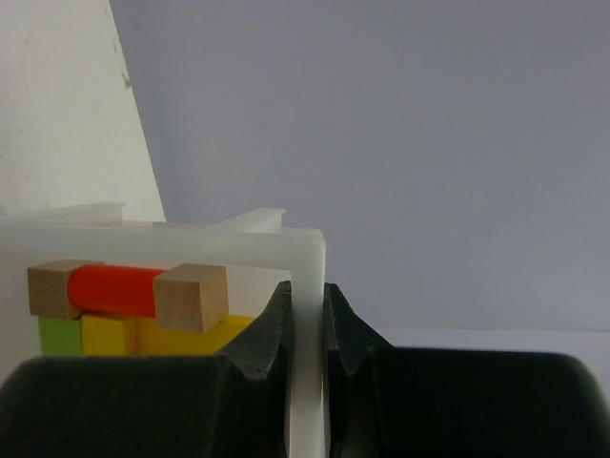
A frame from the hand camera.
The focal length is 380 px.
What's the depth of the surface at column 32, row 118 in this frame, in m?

I'd estimate 0.200 metres.

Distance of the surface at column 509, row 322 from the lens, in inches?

Depth: 24.3 inches.

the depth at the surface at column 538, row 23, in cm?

34.7 centimetres or so.

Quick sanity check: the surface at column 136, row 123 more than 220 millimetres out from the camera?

Yes

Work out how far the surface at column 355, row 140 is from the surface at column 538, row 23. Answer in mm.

201 millimetres

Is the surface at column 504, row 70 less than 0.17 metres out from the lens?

No

